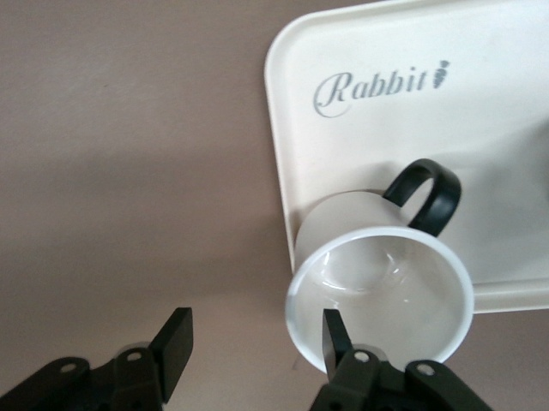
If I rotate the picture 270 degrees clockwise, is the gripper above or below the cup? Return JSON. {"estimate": "below"}
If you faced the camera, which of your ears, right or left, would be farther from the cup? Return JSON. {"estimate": "right"}
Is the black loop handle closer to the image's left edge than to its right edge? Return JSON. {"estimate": "no"}
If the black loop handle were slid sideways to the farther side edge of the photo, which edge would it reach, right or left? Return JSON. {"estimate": "left"}
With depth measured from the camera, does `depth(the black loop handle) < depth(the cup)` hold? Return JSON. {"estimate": "yes"}
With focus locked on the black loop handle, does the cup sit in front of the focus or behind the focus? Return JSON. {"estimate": "behind the focus"}
